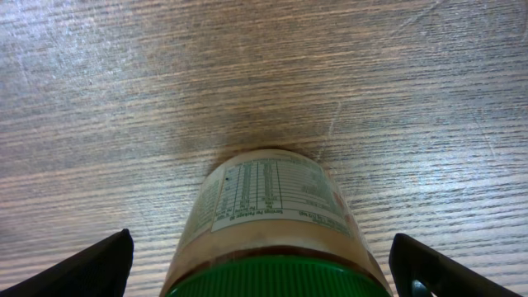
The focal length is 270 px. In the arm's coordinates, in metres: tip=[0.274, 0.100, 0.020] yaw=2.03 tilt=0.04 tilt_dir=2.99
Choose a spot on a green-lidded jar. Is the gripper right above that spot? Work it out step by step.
Green-lidded jar: pixel (272, 243)
Spot straight below the gripper: (259, 195)
Error right in the picture ≈ 0.003 m
Error up in the picture ≈ 0.020 m, ignoring height (the point only appears below the landing spot because of the viewpoint)
Picture right, in the arm's axes = (cos(yaw), sin(yaw)) = (cos(2.03), sin(2.03)) = (-0.443, 0.896)
Picture up, in the arm's axes = (-sin(yaw), cos(yaw)) = (-0.896, -0.443)
Move = error right * picture right + error up * picture up = 0.003 * (-0.443, 0.896) + 0.020 * (-0.896, -0.443) = (-0.019, -0.006) m
Goal = tip + move = (0.274, 0.100) + (-0.019, -0.006) = (0.255, 0.094) m
Distance to move = sqrt((-0.019)^2 + (-0.006)^2) = 0.01992 m
Lined up (within 0.02 m)? 0.01992 < 0.02, so yes
